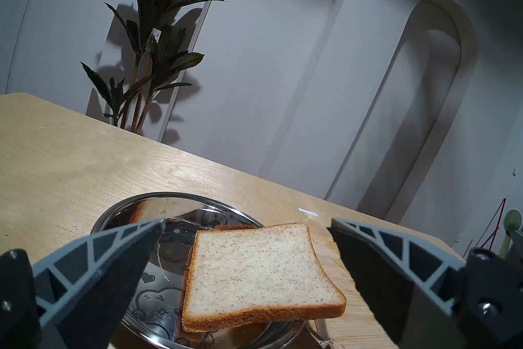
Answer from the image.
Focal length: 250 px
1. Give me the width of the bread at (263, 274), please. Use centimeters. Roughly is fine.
I'd estimate 12 centimeters.
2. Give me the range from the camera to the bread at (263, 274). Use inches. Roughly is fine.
The camera is 9 inches from the bread at (263, 274).
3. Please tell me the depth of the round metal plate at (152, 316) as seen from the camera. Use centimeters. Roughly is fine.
Close to 18 centimeters.
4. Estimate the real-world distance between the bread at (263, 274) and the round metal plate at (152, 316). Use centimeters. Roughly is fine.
Somewhere around 10 centimeters.
